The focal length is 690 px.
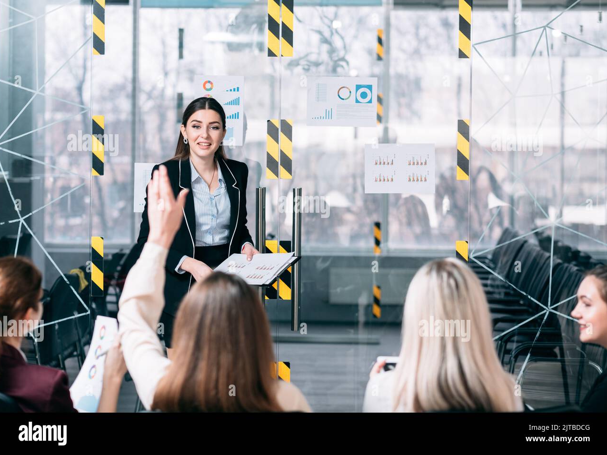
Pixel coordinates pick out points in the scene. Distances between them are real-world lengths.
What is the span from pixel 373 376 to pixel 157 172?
1.97m

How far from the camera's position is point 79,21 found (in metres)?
3.98

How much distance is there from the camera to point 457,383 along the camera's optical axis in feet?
7.75

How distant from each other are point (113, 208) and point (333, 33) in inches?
65.0

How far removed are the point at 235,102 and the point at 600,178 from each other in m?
2.19

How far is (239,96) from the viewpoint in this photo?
400 cm

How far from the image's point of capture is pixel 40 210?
4037 mm

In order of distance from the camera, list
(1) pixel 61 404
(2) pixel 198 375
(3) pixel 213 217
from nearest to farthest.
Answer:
(2) pixel 198 375
(1) pixel 61 404
(3) pixel 213 217

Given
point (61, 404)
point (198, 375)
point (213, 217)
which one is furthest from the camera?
point (213, 217)

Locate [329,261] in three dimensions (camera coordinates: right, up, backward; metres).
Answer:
(0.15, -0.20, -4.14)

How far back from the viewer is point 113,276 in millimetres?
4071

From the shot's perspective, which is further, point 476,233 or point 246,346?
point 476,233

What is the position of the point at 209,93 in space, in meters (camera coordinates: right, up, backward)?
(-0.55, 0.78, -4.00)

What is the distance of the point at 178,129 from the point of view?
405 cm

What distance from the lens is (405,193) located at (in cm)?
404

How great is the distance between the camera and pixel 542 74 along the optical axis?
4.04m

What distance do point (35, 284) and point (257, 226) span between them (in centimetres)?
129

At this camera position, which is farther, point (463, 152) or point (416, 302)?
point (463, 152)

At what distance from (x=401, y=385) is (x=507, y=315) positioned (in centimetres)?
189

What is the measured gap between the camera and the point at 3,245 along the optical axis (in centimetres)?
399

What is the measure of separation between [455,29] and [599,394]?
2.21 meters

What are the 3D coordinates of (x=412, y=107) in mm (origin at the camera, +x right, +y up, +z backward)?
(639, 705, -4034)

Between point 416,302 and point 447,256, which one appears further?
point 447,256
